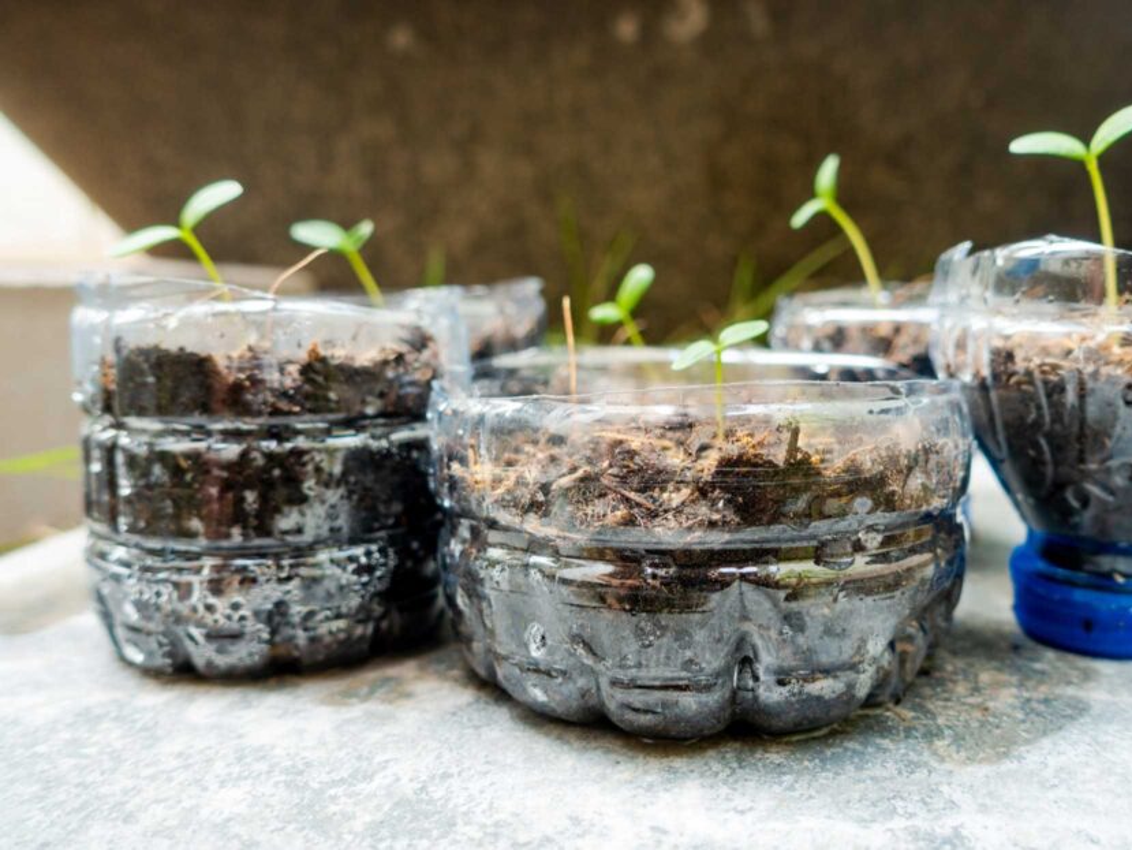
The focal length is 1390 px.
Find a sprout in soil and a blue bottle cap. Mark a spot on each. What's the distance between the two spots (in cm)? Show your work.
Sprout in soil: pixel (1091, 164), depth ≈ 22.5 cm
Blue bottle cap: pixel (1104, 608), depth ≈ 23.5 cm
Offset in the image plane ≈ 7.3 cm
Depth offset = 23.5 - 22.5 = 1.0 cm
Straight-line distance = √(offset in the image plane² + depth offset²) = √(7.3² + 1.0²) = 7.4 cm
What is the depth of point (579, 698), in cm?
20.6
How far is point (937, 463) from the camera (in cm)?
20.8
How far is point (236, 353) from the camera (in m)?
0.22
